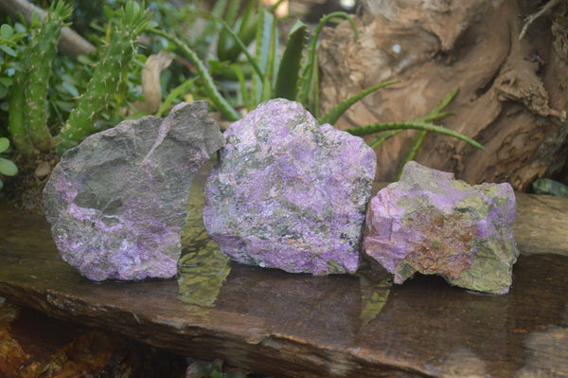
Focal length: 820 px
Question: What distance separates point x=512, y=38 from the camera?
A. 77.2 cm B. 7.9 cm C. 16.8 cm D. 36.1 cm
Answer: A

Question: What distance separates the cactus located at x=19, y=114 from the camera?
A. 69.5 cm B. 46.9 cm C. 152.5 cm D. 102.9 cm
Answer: A

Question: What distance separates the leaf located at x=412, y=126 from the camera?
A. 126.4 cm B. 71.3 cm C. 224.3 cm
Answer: B

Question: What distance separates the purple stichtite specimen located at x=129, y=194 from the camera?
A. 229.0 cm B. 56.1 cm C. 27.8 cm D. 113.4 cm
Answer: B

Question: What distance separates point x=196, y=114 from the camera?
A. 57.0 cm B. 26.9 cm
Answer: A

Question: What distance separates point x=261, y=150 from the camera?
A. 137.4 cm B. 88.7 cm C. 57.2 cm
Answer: C

